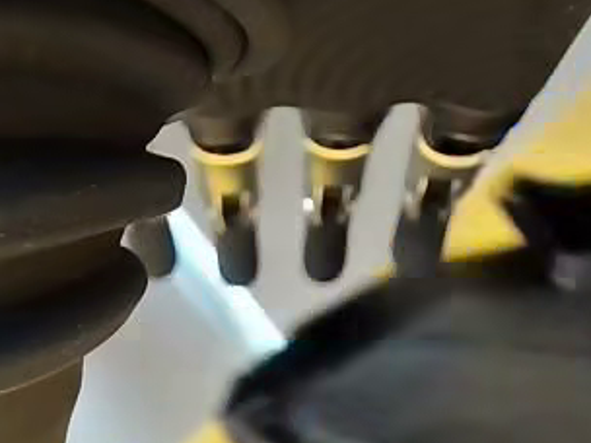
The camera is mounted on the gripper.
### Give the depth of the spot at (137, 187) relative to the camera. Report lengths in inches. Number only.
2.6

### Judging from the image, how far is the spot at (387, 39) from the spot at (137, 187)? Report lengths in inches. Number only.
1.5

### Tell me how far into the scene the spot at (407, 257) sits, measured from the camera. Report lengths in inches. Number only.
6.3

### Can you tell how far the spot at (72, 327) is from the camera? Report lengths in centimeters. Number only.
6.5

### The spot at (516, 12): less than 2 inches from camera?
Nope

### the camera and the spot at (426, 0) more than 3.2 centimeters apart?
Yep

